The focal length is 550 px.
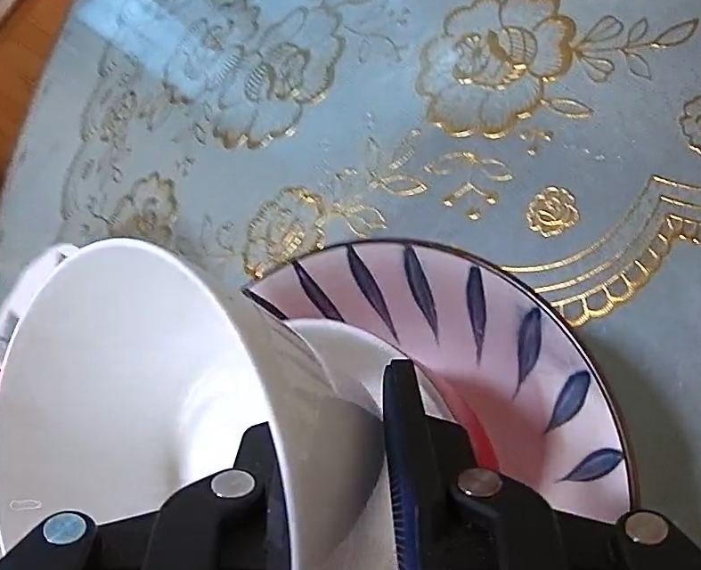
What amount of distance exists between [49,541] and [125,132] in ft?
1.447

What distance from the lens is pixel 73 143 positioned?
50.9cm

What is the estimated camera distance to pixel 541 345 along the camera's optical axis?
0.470 ft

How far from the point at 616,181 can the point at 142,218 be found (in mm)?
311

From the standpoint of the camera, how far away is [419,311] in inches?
7.09

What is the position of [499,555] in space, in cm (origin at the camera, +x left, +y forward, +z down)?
(-2.0, 6.6, 3.7)

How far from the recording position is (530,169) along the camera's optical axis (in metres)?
0.216

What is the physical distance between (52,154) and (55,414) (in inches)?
20.35

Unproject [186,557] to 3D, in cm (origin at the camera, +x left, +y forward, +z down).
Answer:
(2.2, 6.5, 3.7)

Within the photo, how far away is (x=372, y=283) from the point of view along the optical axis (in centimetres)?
18.1

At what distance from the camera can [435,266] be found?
0.164 meters

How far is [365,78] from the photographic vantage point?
0.288 meters

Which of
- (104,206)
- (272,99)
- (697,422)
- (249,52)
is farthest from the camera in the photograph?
(104,206)

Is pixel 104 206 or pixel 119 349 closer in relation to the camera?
pixel 119 349

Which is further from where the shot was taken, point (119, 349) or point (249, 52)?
point (249, 52)

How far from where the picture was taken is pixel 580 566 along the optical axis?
6.9 centimetres

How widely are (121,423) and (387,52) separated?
24.0cm

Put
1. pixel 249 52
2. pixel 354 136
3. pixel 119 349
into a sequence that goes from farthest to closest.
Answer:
pixel 249 52
pixel 354 136
pixel 119 349

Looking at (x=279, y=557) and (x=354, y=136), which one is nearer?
(x=279, y=557)

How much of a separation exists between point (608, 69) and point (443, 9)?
0.109m

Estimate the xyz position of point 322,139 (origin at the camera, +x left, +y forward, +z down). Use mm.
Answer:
(15, 291, -79)

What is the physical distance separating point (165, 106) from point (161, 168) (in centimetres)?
7.1

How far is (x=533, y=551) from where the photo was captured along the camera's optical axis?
66mm
